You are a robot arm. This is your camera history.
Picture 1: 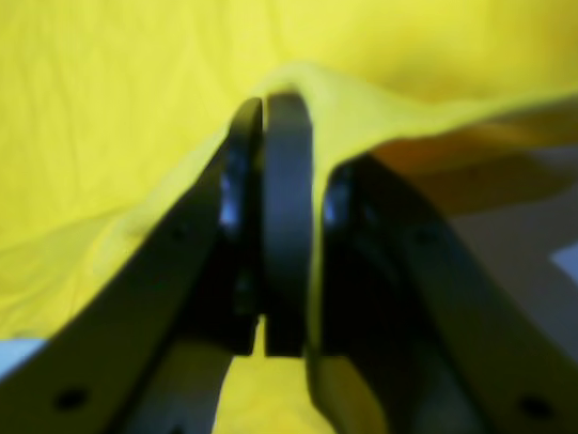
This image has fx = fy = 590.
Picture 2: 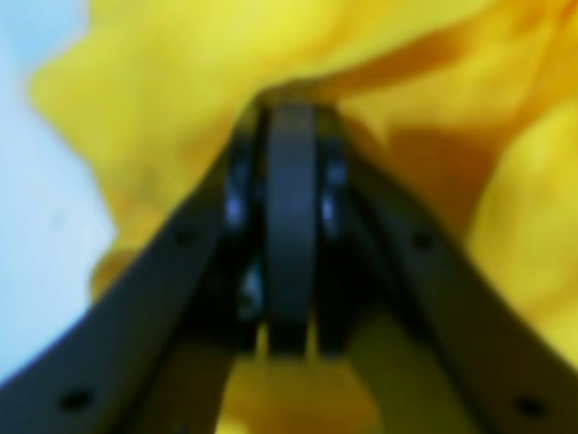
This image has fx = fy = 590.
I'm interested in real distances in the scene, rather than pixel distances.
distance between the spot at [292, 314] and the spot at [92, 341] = 3 cm
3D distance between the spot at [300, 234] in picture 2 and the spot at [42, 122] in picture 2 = 16 cm
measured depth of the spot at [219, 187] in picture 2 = 9 cm
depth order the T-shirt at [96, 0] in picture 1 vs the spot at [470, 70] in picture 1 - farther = the T-shirt at [96, 0] in picture 1
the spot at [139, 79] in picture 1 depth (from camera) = 24 cm
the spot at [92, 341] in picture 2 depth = 7 cm
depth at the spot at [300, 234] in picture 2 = 9 cm
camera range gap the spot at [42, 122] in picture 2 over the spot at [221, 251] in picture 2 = 13 cm
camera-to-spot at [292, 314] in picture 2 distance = 9 cm
